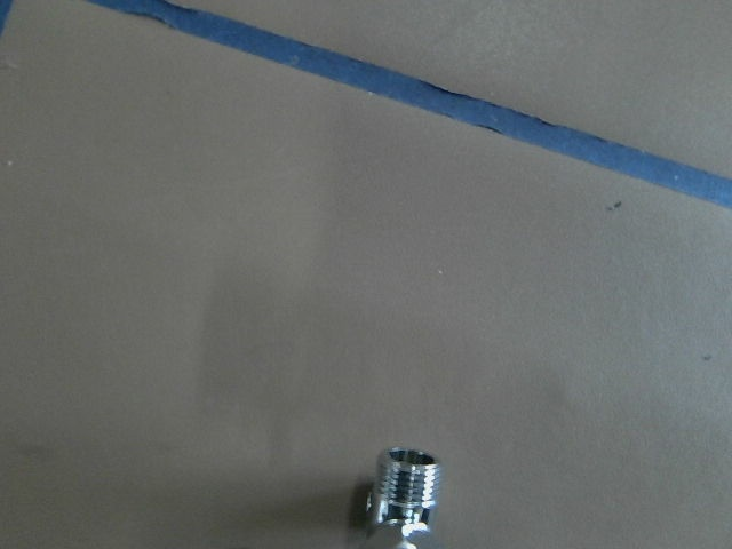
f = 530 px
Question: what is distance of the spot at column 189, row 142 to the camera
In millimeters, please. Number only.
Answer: 197

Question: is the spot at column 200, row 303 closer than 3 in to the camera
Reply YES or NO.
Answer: NO

